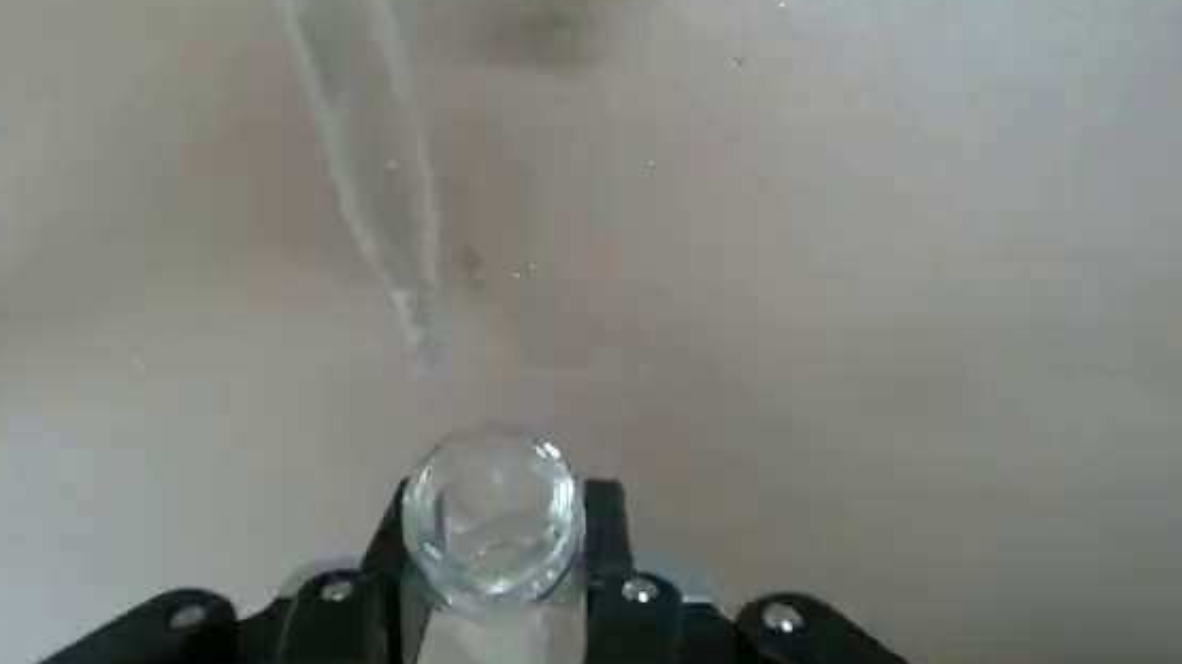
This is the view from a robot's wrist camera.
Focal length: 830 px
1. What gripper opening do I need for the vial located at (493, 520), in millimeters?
around 28 millimeters
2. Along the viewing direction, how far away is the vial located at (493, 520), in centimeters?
around 12.9 centimeters
